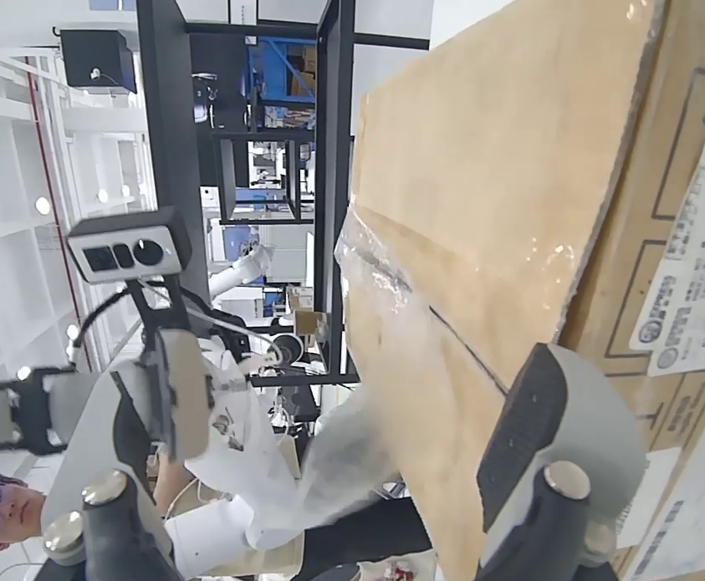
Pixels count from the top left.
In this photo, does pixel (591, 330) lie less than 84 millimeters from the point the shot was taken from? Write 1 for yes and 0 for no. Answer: 0
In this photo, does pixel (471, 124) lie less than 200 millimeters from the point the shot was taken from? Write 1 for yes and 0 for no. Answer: 1
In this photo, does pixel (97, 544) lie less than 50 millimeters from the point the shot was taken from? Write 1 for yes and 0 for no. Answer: 0
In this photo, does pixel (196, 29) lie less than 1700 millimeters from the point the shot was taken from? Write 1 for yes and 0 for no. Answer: 1
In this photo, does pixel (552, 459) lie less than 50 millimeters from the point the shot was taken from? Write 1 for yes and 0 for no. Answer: 0
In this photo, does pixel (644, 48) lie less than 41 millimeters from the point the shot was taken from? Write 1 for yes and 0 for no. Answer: 0
